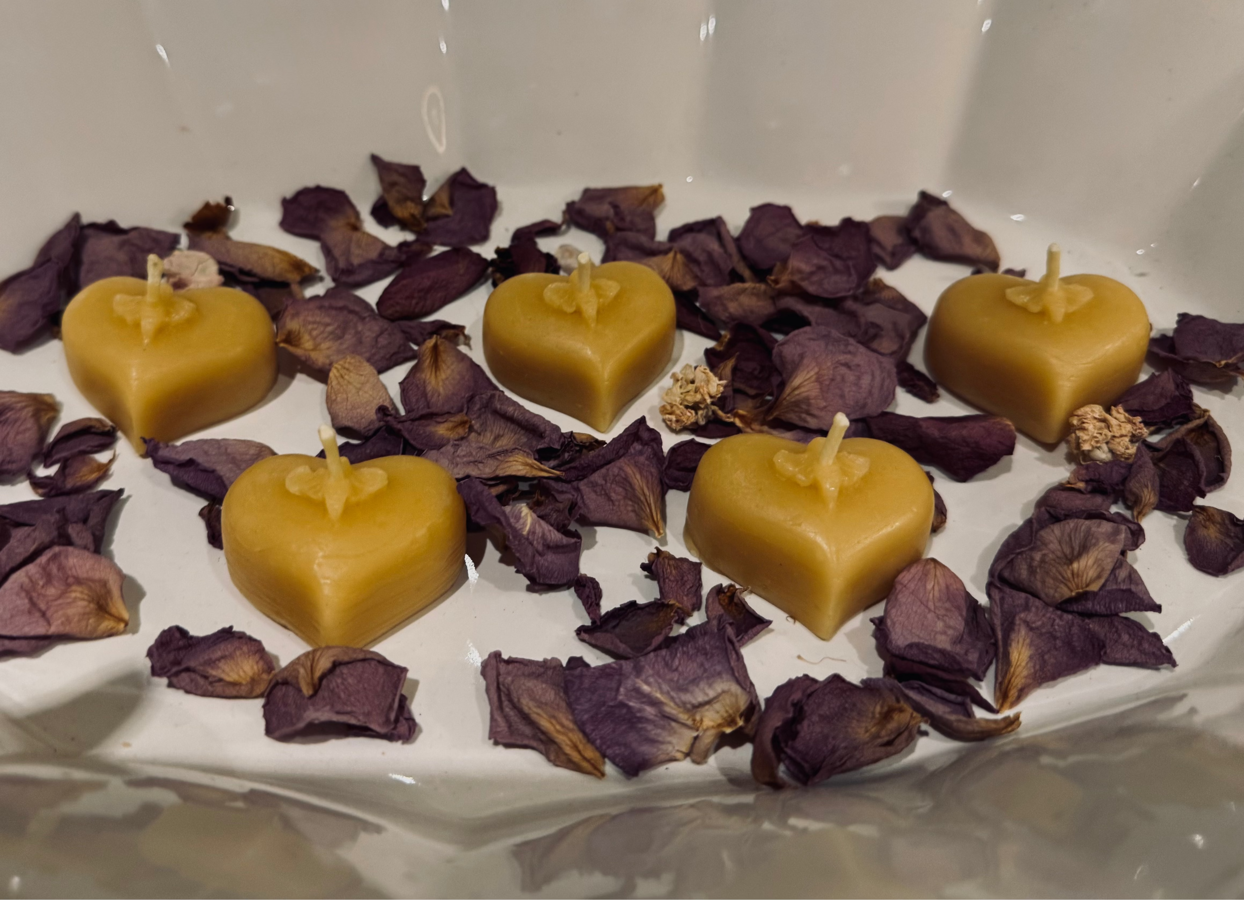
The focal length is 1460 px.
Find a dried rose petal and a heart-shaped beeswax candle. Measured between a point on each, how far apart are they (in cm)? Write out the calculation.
Dried rose petal: pixel (666, 701), depth: about 22.9 cm
Heart-shaped beeswax candle: pixel (810, 520), depth: about 23.5 cm
Gap across the image: about 3.7 cm
Depth gap = 23.5 - 22.9 = 0.6 cm
Distance = sqrt(gap across the image^2 + depth gap^2) = sqrt(3.7^2 + 0.6^2) = 3.7 cm
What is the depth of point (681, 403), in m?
0.275
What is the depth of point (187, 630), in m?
0.244
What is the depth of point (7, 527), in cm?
24.9
